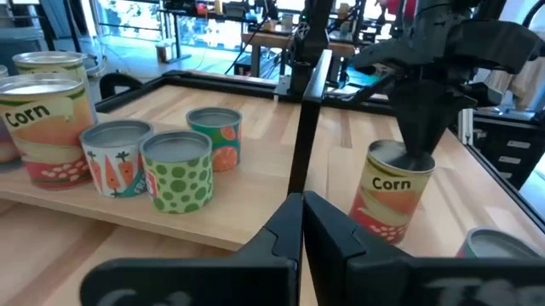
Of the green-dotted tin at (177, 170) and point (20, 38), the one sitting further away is point (20, 38).
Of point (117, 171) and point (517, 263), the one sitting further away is point (117, 171).
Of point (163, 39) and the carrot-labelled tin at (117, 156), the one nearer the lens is the carrot-labelled tin at (117, 156).
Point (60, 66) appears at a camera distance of thirty-three centimetres.
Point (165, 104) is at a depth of sixty-one centimetres.
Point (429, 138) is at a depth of twenty-nine centimetres.
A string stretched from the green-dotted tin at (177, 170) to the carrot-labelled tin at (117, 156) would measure six centimetres.
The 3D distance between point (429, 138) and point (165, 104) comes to fifty-three centimetres.
